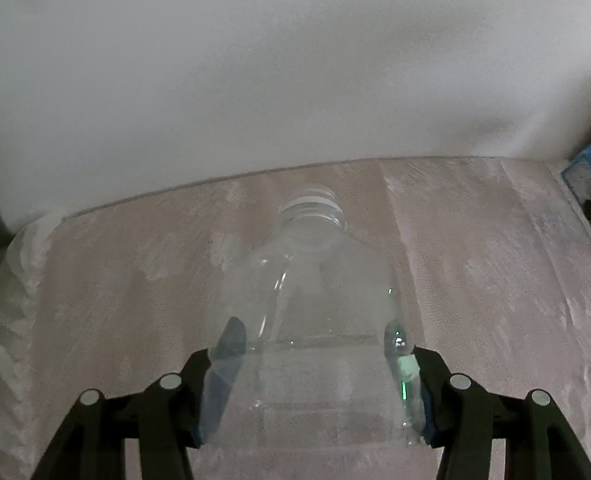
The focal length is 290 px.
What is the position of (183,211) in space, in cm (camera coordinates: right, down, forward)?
(-8.4, -2.2, 20.6)

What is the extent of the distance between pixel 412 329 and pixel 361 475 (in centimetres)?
9.3

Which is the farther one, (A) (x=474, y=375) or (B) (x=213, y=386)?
(A) (x=474, y=375)

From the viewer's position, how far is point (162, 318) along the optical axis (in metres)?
0.164

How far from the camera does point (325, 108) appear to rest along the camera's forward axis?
0.677 ft

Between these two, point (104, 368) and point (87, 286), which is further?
point (87, 286)

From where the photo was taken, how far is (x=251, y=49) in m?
0.158

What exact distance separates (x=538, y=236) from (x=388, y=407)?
243mm

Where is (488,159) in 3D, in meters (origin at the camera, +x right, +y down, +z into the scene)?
(0.198, -0.088, 0.246)

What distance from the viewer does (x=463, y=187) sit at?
0.223m

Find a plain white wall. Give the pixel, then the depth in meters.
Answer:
(272,68), 0.172 meters

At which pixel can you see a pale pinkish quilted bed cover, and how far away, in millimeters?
[484, 280], 177 millimeters

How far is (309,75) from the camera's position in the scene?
0.181 m

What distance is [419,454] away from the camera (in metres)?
0.120

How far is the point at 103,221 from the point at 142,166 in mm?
55

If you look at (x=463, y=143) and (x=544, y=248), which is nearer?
(x=544, y=248)

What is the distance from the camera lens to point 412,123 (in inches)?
8.90

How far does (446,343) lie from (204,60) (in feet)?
0.778

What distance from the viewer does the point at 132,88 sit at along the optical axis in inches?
6.19
